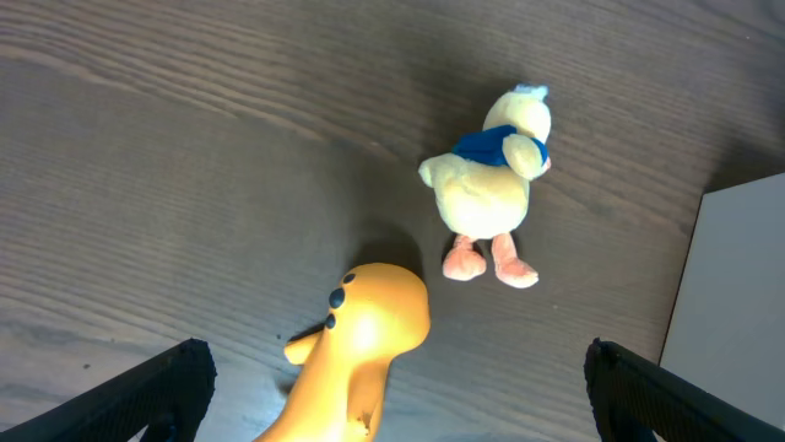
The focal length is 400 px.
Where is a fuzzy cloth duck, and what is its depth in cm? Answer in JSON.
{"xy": [478, 177], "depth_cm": 26.0}
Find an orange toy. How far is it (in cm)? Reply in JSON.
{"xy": [377, 324], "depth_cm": 24.2}
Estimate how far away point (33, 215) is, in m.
0.30
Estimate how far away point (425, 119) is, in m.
0.33
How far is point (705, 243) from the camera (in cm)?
31.8
